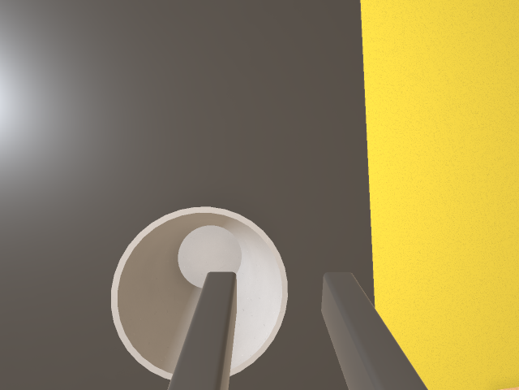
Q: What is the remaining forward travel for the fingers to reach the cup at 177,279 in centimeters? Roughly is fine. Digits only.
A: 10
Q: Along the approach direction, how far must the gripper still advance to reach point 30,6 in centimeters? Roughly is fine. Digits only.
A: 17
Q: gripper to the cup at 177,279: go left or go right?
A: left
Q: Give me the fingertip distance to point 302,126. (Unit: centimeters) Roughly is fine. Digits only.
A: 19
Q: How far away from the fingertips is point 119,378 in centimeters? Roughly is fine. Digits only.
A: 21
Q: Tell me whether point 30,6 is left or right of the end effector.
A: left
